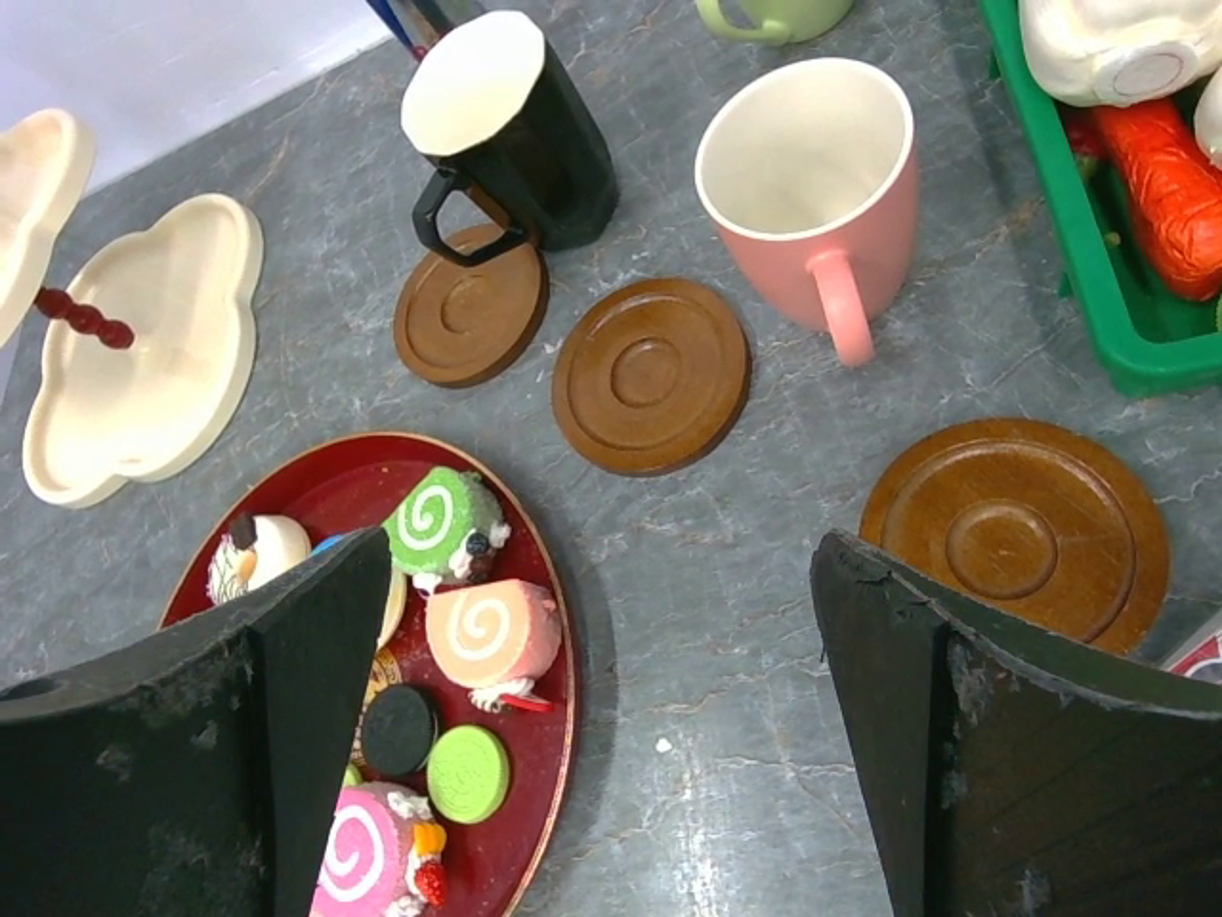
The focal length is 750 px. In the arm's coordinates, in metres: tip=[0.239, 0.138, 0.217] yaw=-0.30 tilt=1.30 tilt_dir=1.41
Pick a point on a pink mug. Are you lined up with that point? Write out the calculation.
Pink mug: pixel (812, 182)
Spot straight below the gripper: (811, 659)
Error right in the image ≈ 0.034 m
Error up in the image ≈ 0.197 m
Image right, in the arm's axes = (cos(yaw), sin(yaw)) = (cos(-0.30), sin(-0.30)) = (0.955, -0.296)
Image up, in the arm's axes = (-sin(yaw), cos(yaw)) = (0.296, 0.955)
Move = error right × image right + error up × image up = 0.034 × (0.955, -0.296) + 0.197 × (0.296, 0.955) = (0.091, 0.178) m
New position = tip + move = (0.239, 0.138) + (0.091, 0.178) = (0.330, 0.316) m
Length of the move = √(0.091² + 0.178²) = 0.200 m
Lined up (within 0.02 m)? 0.200 ≥ 0.02, so no
